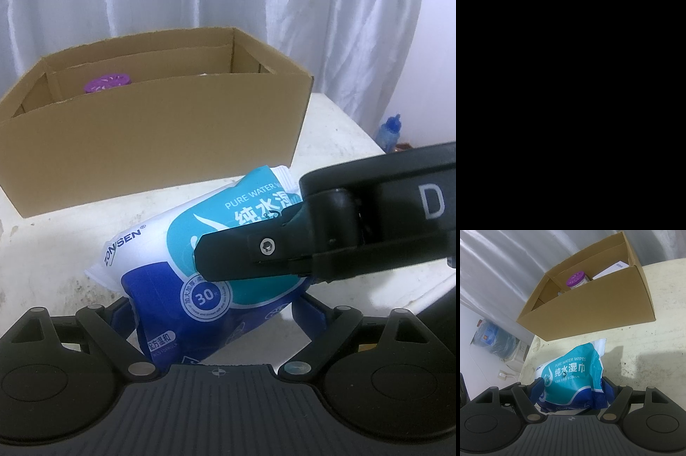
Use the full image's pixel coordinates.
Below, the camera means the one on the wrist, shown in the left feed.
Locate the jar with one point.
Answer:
[110, 83]

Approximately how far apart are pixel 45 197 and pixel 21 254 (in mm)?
56

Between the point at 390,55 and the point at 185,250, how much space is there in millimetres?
801

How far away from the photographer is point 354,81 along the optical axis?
54.1cm

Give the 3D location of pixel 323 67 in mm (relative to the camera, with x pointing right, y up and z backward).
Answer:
(220, 364, -480)

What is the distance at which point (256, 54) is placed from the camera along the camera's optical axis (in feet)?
0.815

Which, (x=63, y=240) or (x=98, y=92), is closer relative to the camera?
(x=98, y=92)

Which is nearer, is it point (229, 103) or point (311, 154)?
point (229, 103)

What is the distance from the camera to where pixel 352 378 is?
5.1 centimetres

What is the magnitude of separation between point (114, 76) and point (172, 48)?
82mm

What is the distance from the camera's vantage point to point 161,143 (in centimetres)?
19.0

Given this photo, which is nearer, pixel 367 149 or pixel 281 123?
pixel 281 123

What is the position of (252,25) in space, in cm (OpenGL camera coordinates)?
(4.7, 34.6, -34.7)

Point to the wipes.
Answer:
(184,267)

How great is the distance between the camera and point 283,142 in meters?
0.225

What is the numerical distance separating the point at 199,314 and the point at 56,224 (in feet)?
0.569

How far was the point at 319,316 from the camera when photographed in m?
0.101

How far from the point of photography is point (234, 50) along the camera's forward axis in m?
0.286

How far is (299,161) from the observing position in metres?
0.271
